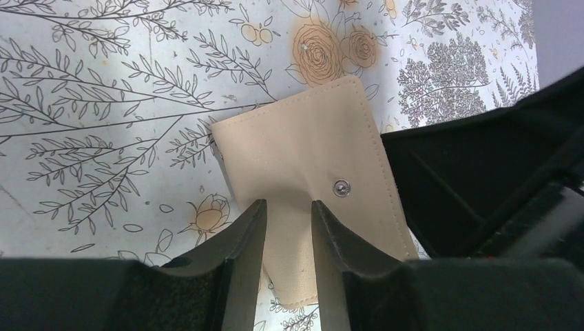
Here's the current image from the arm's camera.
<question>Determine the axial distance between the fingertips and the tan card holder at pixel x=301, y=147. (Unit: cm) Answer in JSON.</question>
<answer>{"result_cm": 2.3}</answer>
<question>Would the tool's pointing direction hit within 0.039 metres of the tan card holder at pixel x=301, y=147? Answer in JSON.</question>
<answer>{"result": true}</answer>
